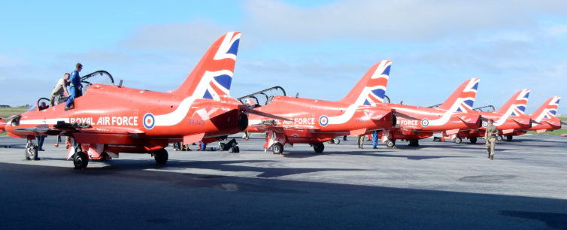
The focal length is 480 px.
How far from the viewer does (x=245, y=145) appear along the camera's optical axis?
1309 inches

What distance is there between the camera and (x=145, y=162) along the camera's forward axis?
57.1 feet

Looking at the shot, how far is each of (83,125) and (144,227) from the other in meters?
9.38

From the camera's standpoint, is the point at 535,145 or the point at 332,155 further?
the point at 535,145

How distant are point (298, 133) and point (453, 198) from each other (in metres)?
14.4

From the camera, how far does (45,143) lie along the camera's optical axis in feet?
106

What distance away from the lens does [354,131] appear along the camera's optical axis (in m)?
22.9

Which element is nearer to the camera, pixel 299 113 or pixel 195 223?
pixel 195 223

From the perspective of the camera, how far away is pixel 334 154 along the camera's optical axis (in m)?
23.4

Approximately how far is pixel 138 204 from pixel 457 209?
214 inches

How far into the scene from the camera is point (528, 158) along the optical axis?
2350cm

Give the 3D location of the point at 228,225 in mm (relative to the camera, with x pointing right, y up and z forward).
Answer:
(-771, -1536, 6688)

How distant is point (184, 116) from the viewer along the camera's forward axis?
13914 mm

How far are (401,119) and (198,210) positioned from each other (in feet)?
88.2

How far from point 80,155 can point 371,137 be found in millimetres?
25788

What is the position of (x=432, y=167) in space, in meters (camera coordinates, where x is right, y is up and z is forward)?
(5.23, -1.84, 16.89)

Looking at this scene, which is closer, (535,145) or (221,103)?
(221,103)

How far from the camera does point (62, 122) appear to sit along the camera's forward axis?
13461 millimetres

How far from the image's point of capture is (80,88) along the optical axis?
53.8ft

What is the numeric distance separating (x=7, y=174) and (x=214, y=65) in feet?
21.2

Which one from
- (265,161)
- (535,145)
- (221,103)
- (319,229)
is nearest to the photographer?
(319,229)

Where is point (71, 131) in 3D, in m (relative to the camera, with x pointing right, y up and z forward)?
(-6.20, -0.50, 14.05)

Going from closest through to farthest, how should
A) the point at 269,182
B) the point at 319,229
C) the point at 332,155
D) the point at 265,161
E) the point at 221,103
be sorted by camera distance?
the point at 319,229 < the point at 269,182 < the point at 221,103 < the point at 265,161 < the point at 332,155
